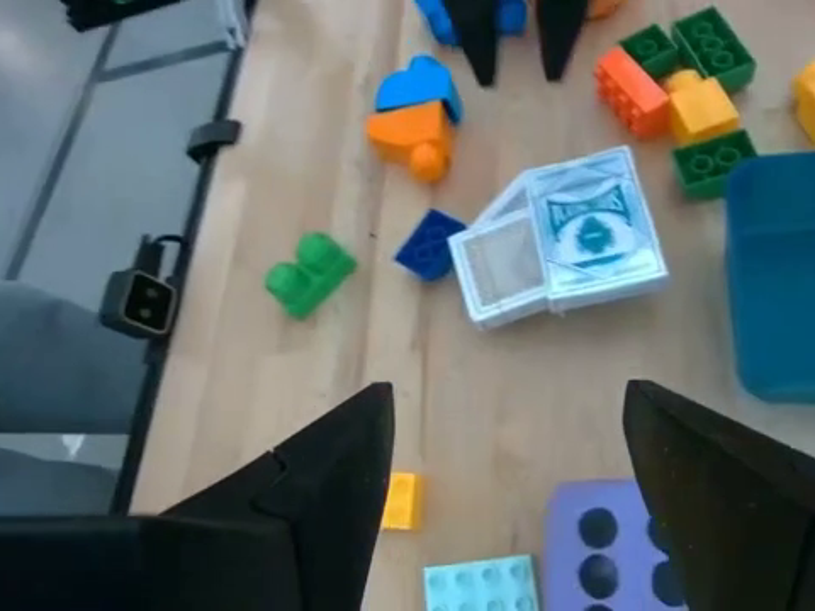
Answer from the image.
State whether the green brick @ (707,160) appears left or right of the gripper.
Right
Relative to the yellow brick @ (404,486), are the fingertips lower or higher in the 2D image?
Higher
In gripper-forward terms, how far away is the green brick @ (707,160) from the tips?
26.5 centimetres
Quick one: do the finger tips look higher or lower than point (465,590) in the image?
Higher
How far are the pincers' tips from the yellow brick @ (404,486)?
23.9 centimetres
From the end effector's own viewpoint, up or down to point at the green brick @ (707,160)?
Up
